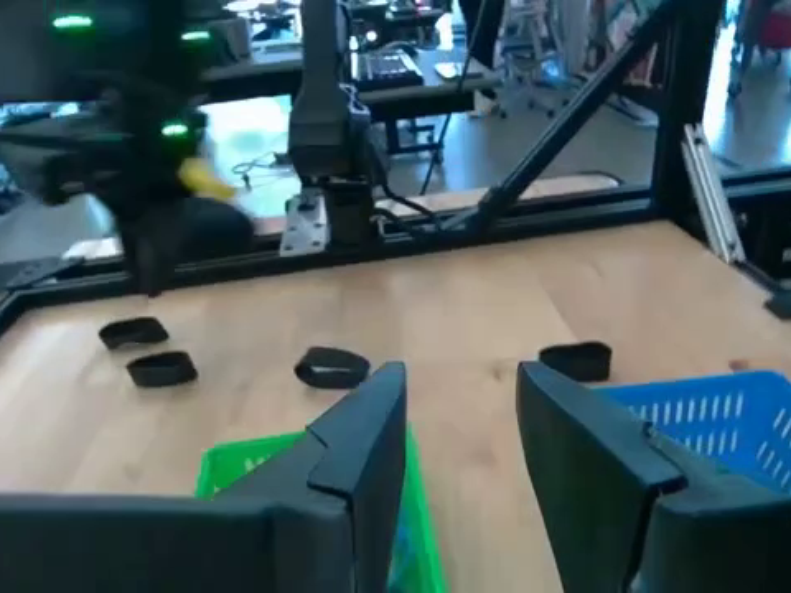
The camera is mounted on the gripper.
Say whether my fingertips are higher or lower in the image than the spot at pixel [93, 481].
Higher.
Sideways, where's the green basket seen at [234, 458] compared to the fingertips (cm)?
10.8 cm left.
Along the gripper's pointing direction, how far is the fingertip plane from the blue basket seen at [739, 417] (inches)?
About 6.7 in.
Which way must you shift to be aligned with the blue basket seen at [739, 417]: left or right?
Right.
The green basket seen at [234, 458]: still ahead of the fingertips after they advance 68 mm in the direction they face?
Yes.
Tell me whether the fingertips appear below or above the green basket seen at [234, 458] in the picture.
Above.
